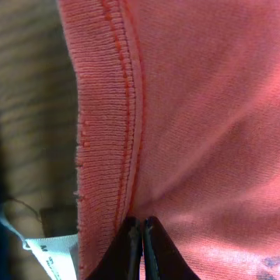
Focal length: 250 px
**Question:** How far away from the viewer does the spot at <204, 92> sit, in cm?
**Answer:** Depth: 8.5 cm.

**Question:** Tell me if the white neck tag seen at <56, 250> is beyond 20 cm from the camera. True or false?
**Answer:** False

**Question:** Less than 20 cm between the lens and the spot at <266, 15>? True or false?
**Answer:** True

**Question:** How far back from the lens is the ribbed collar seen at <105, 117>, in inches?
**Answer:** Depth: 3.5 in.

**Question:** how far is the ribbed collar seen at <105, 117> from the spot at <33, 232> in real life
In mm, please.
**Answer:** Roughly 60 mm in a straight line.

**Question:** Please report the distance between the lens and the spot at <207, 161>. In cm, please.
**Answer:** Roughly 9.0 cm from the viewpoint.

